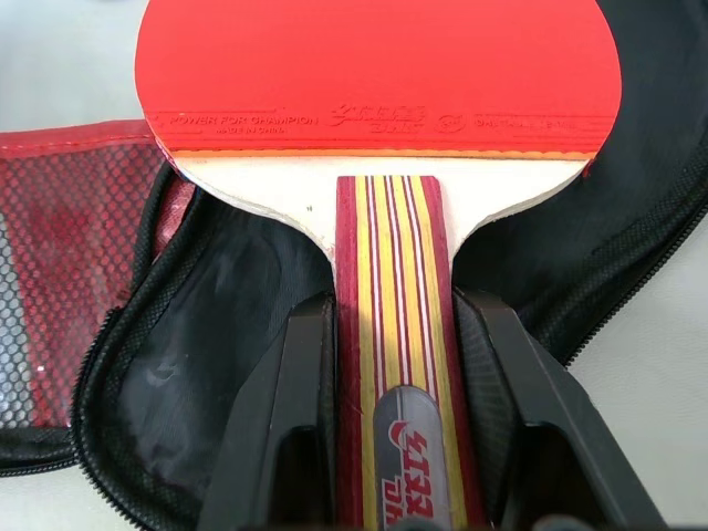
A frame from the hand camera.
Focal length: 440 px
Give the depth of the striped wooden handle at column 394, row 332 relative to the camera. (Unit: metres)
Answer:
Estimated at 0.081 metres.
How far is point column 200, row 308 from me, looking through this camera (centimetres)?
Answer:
14.1 centimetres.
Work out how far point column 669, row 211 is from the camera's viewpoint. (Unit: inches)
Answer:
I'd estimate 5.6 inches.
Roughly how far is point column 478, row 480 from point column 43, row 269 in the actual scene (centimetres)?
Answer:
16.6 centimetres
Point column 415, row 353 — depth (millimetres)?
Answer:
Approximately 79 millimetres.
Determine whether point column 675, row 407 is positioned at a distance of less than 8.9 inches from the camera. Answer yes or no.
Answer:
yes
